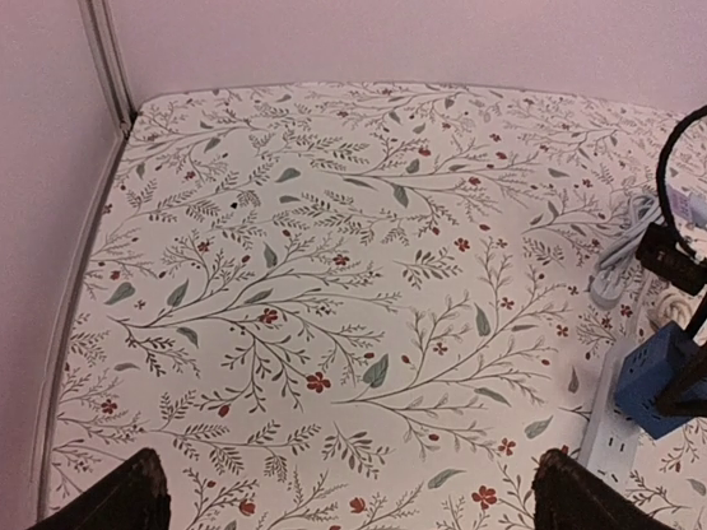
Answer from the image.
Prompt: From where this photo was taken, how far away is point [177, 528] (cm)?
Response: Approx. 26.3 centimetres

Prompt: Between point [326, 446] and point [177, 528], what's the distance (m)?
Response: Approx. 0.132 metres

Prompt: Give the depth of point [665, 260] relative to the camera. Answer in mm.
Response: Approx. 232 millimetres

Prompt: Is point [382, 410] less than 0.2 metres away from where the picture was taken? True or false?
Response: False

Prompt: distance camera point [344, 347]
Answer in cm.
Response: Approx. 36.6 centimetres

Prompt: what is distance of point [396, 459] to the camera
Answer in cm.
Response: Approx. 31.0 centimetres

